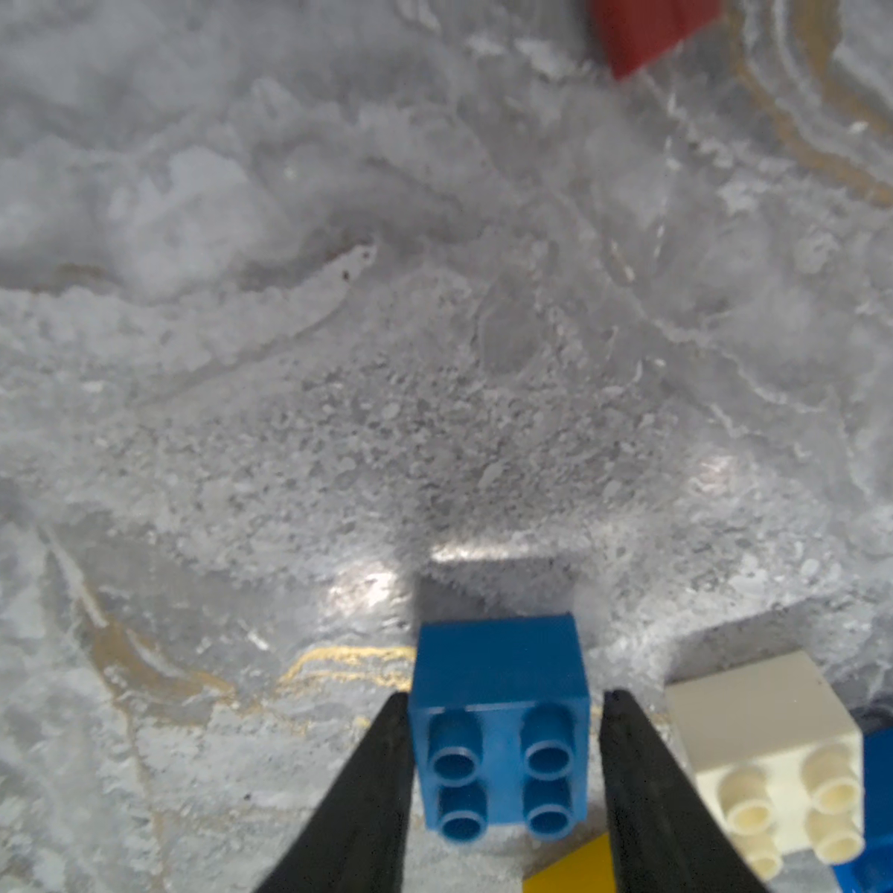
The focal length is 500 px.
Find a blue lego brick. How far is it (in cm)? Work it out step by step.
Location: (499, 702)
Opposite edges: (413, 737), (589, 725)
Apparent size = sqrt((589 - 413)^2 + (737 - 725)^2) = 176 px
Physical size: about 3.0 cm
Depth = focal length * physical size / apparent size = 500 * 3.0 / 176 = 8.5 cm
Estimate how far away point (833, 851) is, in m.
0.101
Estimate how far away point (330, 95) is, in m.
0.068
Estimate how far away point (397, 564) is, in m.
0.097
